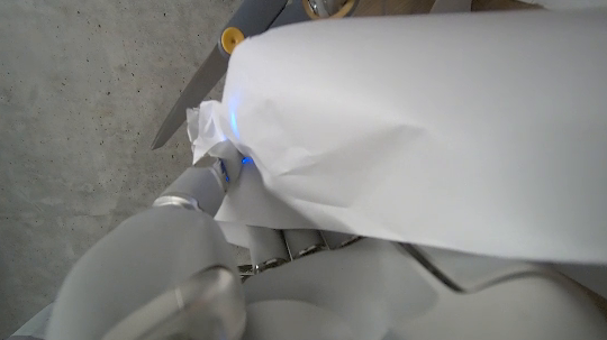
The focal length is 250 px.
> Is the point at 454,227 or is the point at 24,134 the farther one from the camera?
The point at 24,134.
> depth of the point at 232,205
11.4 centimetres.
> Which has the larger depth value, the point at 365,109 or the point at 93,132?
The point at 93,132.
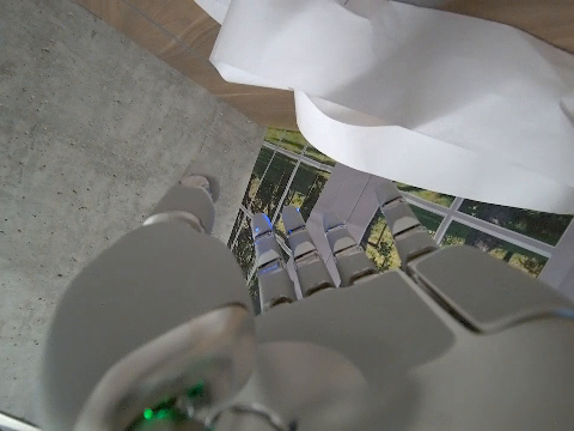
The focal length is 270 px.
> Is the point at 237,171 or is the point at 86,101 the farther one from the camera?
The point at 237,171.
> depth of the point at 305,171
67.9 centimetres.
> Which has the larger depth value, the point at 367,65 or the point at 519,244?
The point at 519,244.
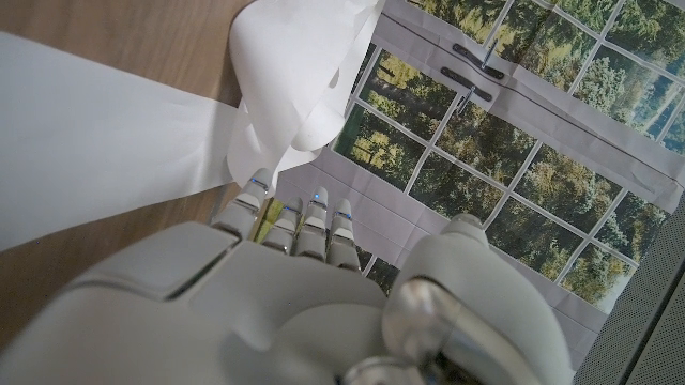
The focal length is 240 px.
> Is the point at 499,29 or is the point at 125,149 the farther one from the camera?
The point at 499,29.
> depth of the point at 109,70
11.2 centimetres.
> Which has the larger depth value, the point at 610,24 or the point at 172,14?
The point at 610,24.
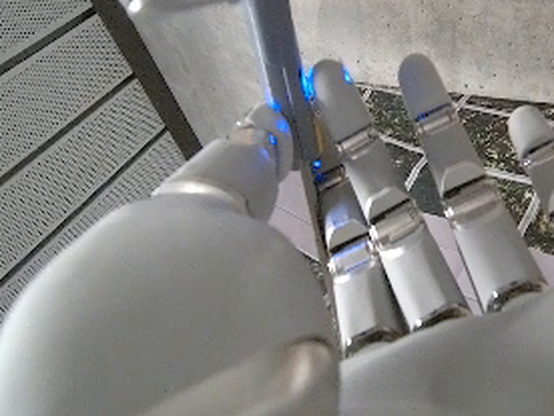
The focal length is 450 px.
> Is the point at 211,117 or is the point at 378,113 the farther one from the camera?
The point at 211,117.
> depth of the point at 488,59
81.5 centimetres.
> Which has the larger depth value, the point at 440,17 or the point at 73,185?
The point at 73,185.
